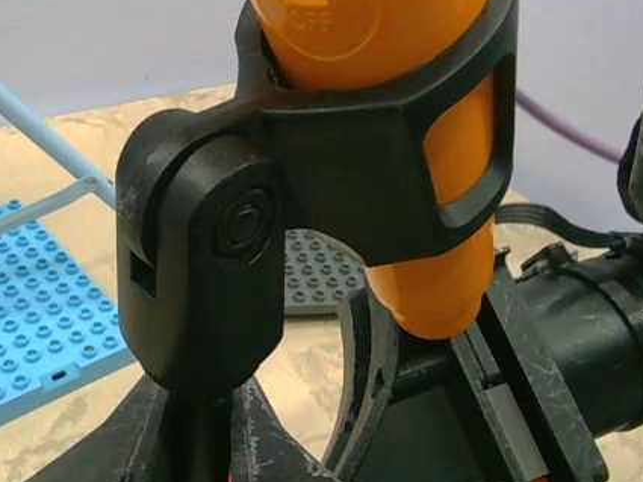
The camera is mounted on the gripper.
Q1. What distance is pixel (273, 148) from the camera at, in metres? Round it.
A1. 0.09 metres

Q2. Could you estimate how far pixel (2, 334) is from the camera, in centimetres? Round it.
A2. 40 centimetres

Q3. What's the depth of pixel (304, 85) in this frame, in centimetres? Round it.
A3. 10 centimetres

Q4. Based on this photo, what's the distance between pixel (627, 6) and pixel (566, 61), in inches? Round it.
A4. 3 inches

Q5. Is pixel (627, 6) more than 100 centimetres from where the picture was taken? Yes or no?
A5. no

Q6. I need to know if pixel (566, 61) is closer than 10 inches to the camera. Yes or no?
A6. no

